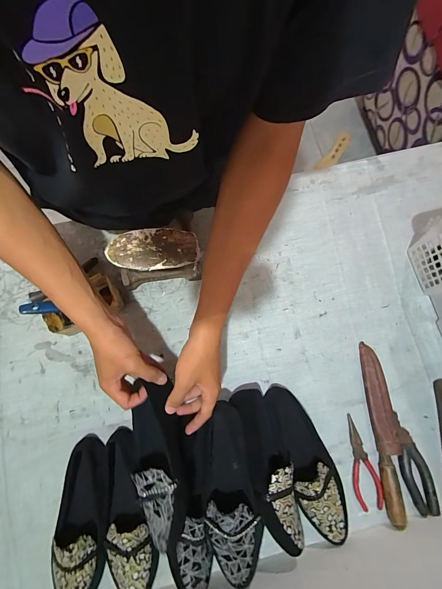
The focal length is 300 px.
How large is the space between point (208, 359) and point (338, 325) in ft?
1.05

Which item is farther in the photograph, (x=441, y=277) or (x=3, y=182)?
(x=441, y=277)

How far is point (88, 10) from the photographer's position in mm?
168

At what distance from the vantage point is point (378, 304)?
0.60 m

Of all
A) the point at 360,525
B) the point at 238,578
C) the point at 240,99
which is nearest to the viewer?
the point at 240,99

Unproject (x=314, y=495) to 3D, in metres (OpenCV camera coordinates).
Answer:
(0.148, 0.318, 0.472)

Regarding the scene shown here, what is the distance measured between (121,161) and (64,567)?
580mm

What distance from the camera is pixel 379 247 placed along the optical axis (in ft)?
2.04

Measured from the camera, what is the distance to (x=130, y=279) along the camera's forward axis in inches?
22.03

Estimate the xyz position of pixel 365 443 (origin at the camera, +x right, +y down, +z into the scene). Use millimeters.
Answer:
(261, 270, 539)

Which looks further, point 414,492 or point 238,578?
point 414,492

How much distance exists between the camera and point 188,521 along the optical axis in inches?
17.03

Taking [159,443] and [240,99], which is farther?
[159,443]

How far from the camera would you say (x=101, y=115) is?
0.24 m

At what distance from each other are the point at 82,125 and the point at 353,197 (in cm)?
57.3

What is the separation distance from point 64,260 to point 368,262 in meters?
0.56

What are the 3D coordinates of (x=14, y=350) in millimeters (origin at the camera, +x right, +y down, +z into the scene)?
(-391, 105, 565)

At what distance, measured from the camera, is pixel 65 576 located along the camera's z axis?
0.45 m

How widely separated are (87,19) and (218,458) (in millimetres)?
533

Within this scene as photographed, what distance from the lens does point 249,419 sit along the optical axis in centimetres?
50.9

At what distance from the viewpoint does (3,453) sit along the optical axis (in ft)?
1.74

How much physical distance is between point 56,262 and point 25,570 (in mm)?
520

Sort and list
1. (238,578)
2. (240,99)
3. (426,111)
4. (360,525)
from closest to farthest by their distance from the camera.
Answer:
1. (240,99)
2. (238,578)
3. (360,525)
4. (426,111)
